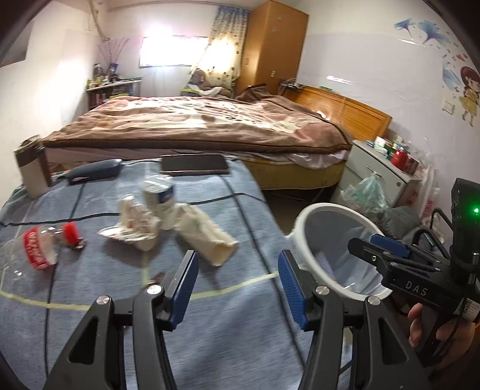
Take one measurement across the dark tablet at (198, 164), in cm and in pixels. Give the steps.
Physical size: about 15.4 cm
Opposite edges: (160, 165), (227, 164)
Size in pixels = sqrt((227 - 160)^2 + (165 - 164)^2) = 67 px
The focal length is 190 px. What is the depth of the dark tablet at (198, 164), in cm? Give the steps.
Depth = focal length * physical size / size in pixels = 190 * 15.4 / 67 = 43.7 cm
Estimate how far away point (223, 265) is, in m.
0.230
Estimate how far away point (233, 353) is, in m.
0.142
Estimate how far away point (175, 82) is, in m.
2.136
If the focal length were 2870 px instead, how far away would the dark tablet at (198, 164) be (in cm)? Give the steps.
Depth = focal length * physical size / size in pixels = 2870 * 15.4 / 67 = 659.7 cm
